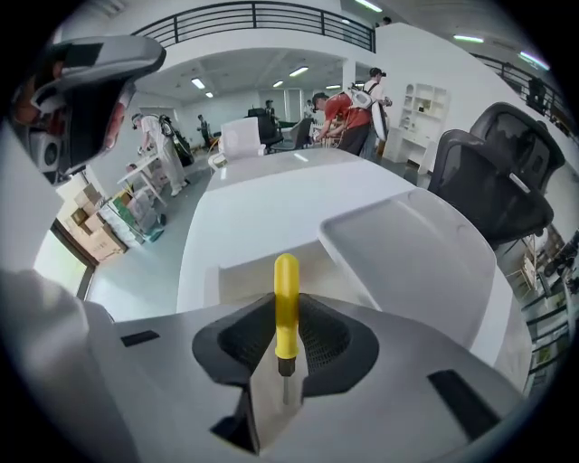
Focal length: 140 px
- the depth at pixel (171, 262)?
- approx. 1.12 m
- need distance pixel (265, 141) to pixel (171, 262)
- approx. 2.21 m
- Tell me how far into the scene pixel (242, 133) sits, measured from the camera.
- approx. 1.28 m
- Report the depth value at pixel (320, 158).
- approx. 0.55 m
